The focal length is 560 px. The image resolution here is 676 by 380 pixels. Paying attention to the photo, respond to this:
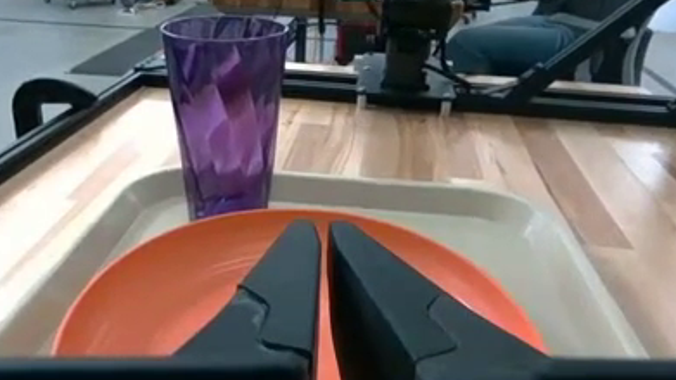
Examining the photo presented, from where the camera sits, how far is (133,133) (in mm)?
600

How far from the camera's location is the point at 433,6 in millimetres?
650

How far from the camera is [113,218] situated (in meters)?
0.41

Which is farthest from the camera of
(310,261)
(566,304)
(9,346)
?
(566,304)

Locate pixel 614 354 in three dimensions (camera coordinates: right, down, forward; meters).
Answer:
(0.154, 0.092, 0.337)

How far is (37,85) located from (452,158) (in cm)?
47.0

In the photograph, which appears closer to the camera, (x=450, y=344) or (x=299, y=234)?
(x=450, y=344)

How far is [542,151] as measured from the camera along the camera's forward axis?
63.3 cm

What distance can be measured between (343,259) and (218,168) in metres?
0.31

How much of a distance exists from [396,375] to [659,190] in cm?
57.9

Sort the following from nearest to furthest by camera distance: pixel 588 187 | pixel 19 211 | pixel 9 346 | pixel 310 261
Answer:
pixel 310 261 → pixel 9 346 → pixel 19 211 → pixel 588 187

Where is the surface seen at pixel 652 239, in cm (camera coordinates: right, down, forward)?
(25.2, 3.9, 48.0)

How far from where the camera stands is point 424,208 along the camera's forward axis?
0.48 metres

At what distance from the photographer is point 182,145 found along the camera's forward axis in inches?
15.66

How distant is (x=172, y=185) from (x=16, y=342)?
0.19 meters

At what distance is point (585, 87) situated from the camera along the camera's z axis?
78.9 centimetres

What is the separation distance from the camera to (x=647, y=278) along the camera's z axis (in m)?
0.43

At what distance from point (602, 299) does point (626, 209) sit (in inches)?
7.37

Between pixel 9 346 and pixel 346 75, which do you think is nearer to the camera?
pixel 9 346

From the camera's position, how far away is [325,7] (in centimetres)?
162.1

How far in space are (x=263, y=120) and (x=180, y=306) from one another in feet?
0.45

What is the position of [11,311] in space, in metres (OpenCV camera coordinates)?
(-0.200, 0.075, 0.329)
